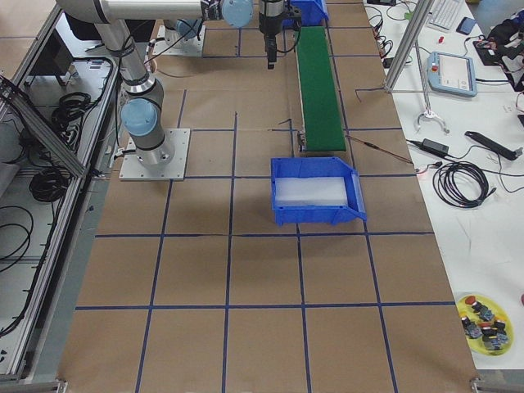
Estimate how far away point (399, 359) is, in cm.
86.7
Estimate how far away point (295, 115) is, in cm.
133.5
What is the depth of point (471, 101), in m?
1.464
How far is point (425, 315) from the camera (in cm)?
92.6
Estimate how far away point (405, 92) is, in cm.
150.7
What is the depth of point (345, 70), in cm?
149.0
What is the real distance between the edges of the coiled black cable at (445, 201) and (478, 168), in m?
0.219
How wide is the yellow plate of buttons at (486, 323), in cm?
17.8
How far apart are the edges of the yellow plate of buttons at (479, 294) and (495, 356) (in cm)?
18.1
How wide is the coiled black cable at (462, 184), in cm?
21.1
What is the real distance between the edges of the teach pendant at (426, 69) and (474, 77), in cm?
22.9
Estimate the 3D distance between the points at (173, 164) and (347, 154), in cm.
70.1
